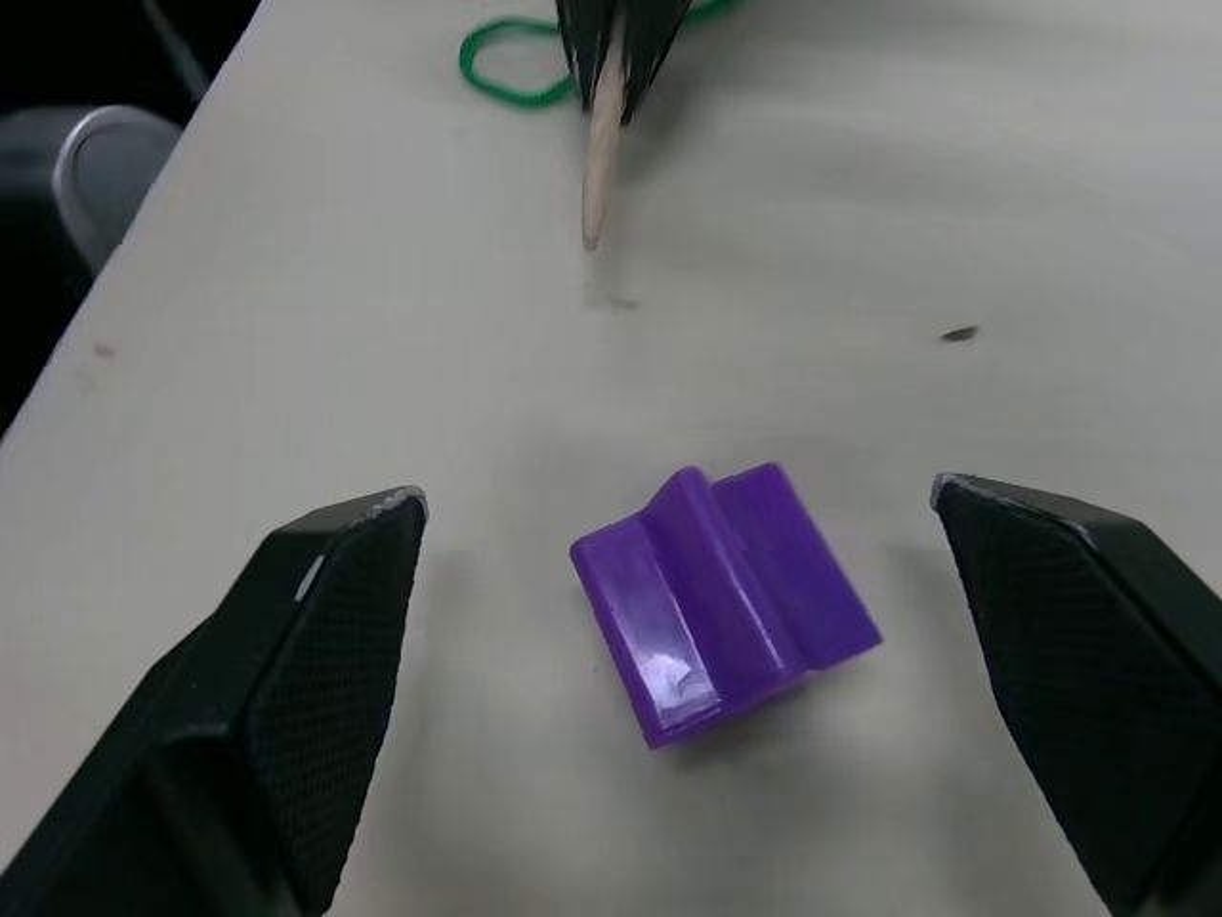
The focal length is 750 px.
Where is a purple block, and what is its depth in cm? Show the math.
Pixel: (718, 591)
Edge pixels: (608, 641), (820, 537)
Apparent size = √((820 - 608)² + (641 - 537)²) = 236 px
Actual size ≈ 3.2 cm
Depth = focal length · actual size / apparent size = 750 · 3.2 / 236 = 10.2 cm
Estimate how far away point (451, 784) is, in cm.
9.9
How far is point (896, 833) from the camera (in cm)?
9.6
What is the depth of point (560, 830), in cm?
9.8
